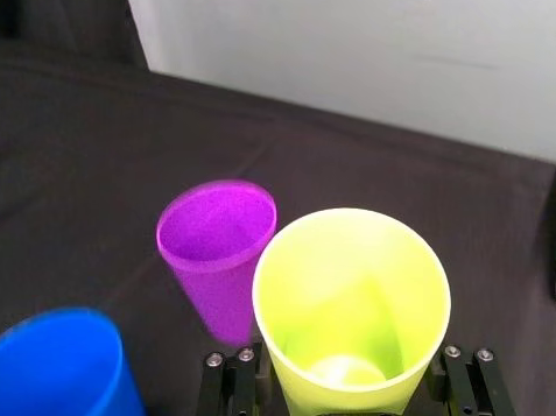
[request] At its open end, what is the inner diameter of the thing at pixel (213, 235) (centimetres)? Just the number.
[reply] 5.9
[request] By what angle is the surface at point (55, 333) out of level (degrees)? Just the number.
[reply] 84
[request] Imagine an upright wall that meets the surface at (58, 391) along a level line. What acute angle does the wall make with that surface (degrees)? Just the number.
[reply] 8
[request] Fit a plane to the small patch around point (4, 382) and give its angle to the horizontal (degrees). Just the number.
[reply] 85
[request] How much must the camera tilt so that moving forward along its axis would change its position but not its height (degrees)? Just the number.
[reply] 42
